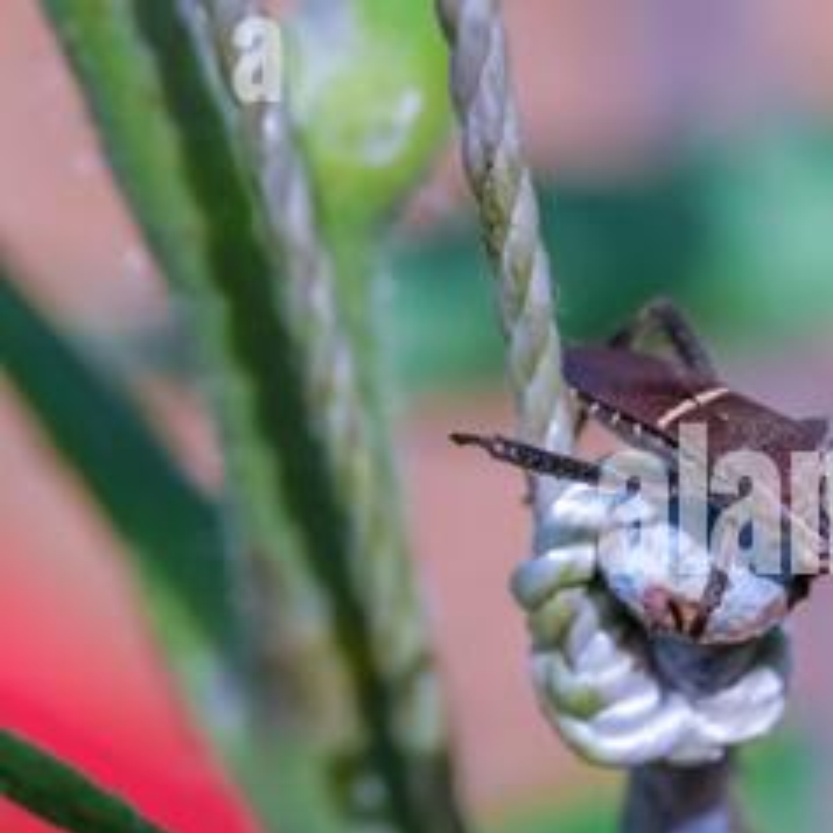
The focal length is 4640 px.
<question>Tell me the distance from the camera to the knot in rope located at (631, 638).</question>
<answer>224 mm.</answer>
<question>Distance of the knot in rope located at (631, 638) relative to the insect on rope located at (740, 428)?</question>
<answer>14 mm.</answer>
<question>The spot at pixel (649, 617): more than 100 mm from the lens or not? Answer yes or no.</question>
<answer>Yes.</answer>
